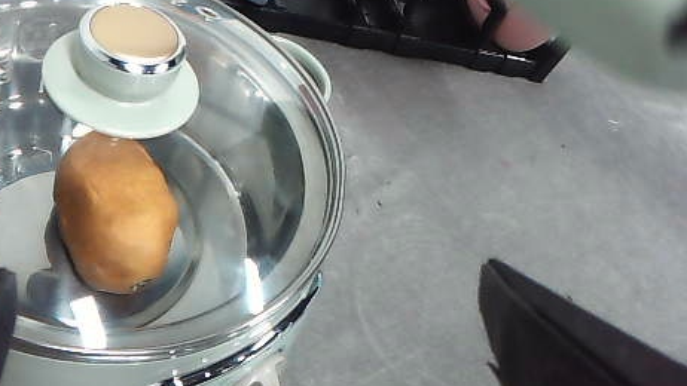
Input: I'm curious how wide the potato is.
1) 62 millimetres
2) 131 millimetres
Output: 1
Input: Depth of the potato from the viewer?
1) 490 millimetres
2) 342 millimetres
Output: 2
